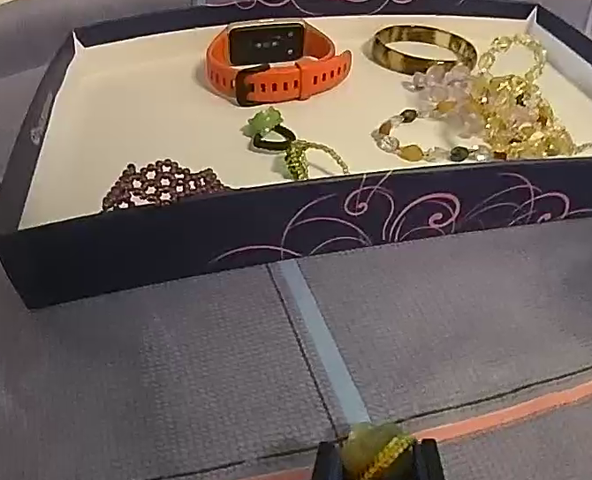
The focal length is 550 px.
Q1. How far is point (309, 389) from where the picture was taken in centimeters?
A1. 14.1

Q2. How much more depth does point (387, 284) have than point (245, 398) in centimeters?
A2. 3.1

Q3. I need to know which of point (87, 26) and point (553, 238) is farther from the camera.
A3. point (87, 26)

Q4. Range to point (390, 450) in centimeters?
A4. 11.6

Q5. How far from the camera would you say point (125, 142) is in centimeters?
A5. 23.2

